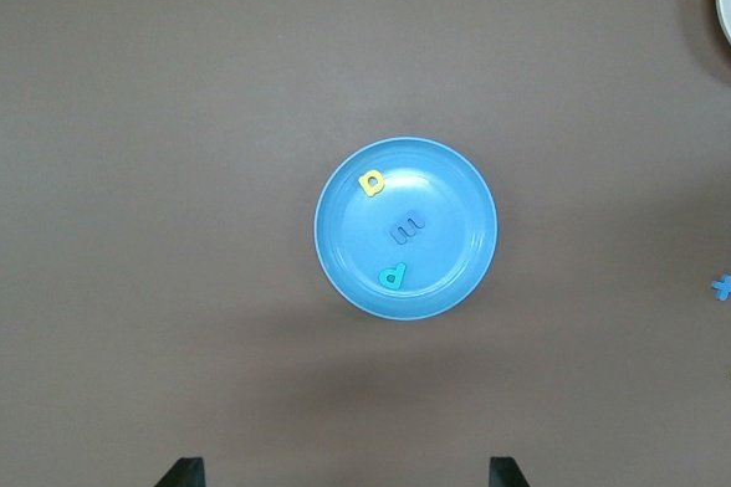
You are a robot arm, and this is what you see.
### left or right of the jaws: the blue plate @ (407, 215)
right

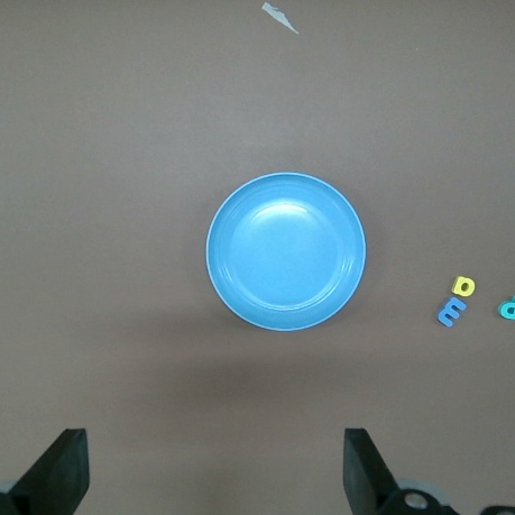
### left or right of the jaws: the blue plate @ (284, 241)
right

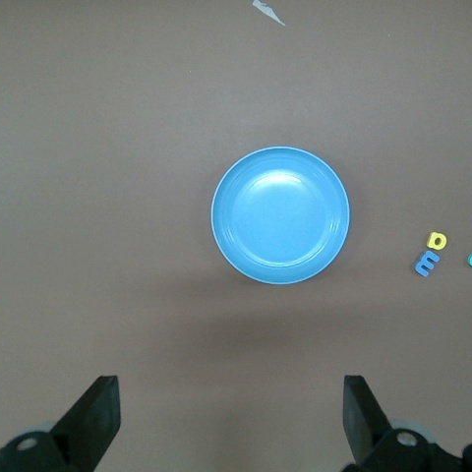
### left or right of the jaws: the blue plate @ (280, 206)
right

